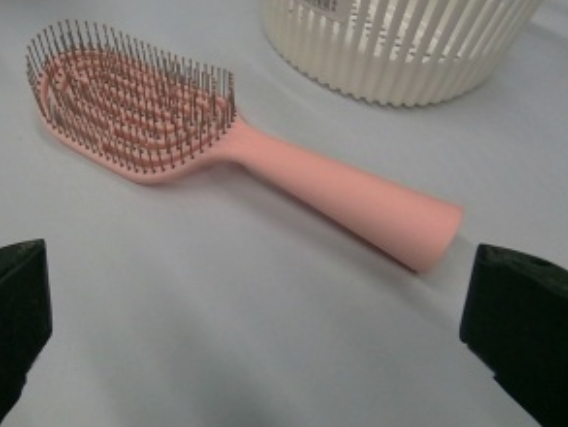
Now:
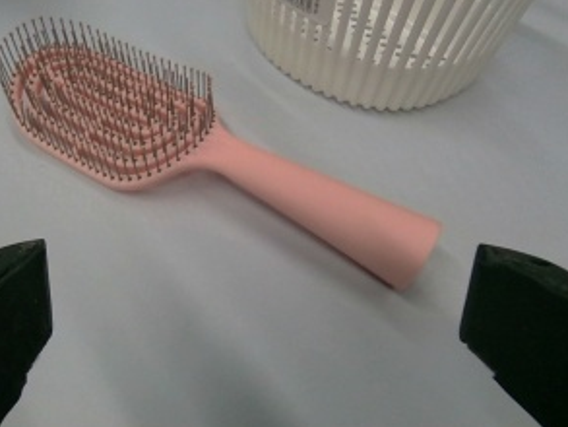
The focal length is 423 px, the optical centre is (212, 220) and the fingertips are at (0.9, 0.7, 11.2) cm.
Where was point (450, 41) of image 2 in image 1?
[464, 40]
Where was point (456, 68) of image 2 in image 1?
[470, 65]
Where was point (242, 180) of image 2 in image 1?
[266, 170]
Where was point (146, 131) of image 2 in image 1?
[169, 126]
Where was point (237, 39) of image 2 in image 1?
[254, 41]
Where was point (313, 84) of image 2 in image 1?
[330, 82]
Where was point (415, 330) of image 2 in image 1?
[432, 318]
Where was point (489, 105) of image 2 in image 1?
[505, 101]
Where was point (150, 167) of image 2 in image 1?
[173, 160]
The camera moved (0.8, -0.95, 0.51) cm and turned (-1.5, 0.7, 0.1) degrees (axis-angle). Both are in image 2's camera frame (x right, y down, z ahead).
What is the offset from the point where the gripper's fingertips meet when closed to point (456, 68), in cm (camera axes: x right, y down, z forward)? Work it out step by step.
Match in image 1: (470, 65)
Lens distortion: small
Without the rotation = (470, 65) rotated by (1.5, -0.7, -0.1) degrees = (465, 53)
Parallax in y = 53 − 68 = -15 px
Pixels from centre = 53 − 220 = -167 px
Depth = (focal length × move down − pixels from centre × move ahead) / parallax = (423 × (-0.95) − (-167) × 0.51) / (-15) = (-401.85 − (-85.17)) / (-15) = -316.68 / (-15) = 21.1 cm
Right of the camera ≈ 12.3 cm
Down from the camera ≈ -7.7 cm
Offset = (right, down, depth) − fingertips = (12.3, -7.7, 21.1) − (0.9, 0.7, 11.2) = (11.4, -8.4, 9.9) cm
Between the fingers? no
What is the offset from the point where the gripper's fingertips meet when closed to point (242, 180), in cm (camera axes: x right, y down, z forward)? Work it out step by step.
Match in image 1: (266, 170)
Lens distortion: small
Without the rotation = (266, 170) rotated by (1.5, -0.7, -0.1) degrees = (261, 159)
Parallax in y = 159 − 180 = -21 px
Pixels from centre = 159 − 220 = -61 px
Depth = (focal length × move down − pixels from centre × move ahead) / parallax = (423 × (-0.95) − (-61) × 0.51) / (-21) = (-401.85 − (-31.11)) / (-21) = -370.74 / (-21) = 17.7 cm
Right of the camera = (x − centre x) × depth / focal length = (242 − 212) × 17.7 / 423 = 1.3 cm
Down from the camera = (y − centre y) × depth / focal length = (180 − 220) × 17.7 / 423 = -1.7 cm
Offset = (right, down, depth) − fingertips = (1.3, -1.7, 17.7) − (0.9, 0.7, 11.2) = (0.4, -2.4, 6.5) cm
Between the fingers? no
